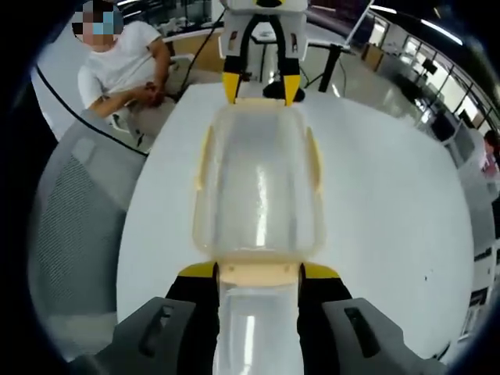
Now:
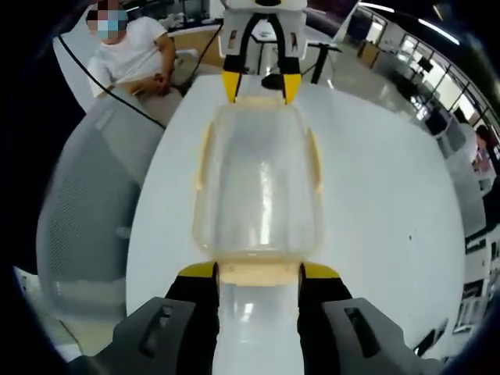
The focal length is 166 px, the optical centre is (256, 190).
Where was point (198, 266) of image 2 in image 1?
on the gripper
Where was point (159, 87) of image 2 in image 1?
[151, 97]
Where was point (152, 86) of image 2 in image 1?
[144, 96]
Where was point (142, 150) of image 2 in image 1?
[122, 183]
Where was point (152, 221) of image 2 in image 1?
[136, 274]
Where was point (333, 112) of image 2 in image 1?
[349, 130]
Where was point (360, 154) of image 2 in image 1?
[380, 185]
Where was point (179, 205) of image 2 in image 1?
[163, 259]
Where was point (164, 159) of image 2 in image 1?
[144, 198]
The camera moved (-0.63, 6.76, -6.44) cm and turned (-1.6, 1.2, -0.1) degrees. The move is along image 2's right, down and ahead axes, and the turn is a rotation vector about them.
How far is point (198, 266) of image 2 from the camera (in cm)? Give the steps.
In image 1: it moves with the camera, so can't triangulate
Depth ≈ 9.6 cm
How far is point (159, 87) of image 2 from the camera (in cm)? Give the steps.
In image 1: (151, 97)
Lens distortion: too large to triangulate
Depth ≈ 54.0 cm
